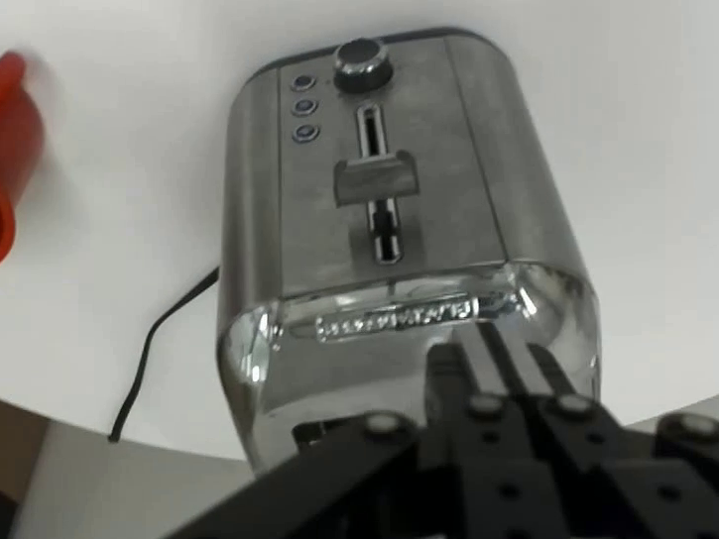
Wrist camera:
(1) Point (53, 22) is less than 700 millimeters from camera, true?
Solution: Yes.
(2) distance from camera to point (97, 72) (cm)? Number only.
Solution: 36.5
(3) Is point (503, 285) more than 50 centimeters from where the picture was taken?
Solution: No.
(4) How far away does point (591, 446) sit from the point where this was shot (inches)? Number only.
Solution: 4.6
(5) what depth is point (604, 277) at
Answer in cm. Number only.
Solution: 47.7
